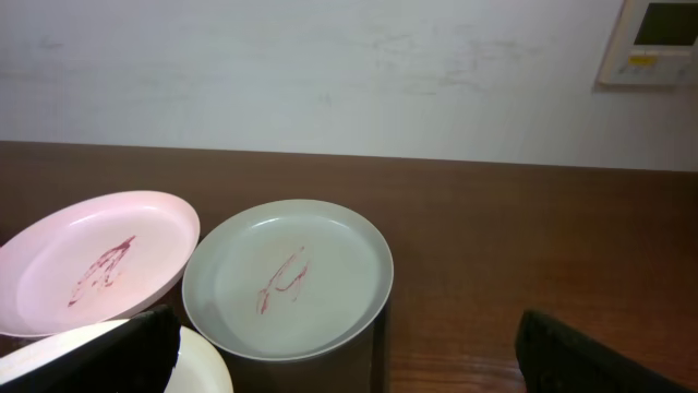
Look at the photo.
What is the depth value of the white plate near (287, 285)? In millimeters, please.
Somewhere near 328 millimeters.
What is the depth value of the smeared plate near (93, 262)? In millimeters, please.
Somewhere near 350 millimeters.
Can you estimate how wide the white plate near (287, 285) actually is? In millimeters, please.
I'd say 183 millimeters.
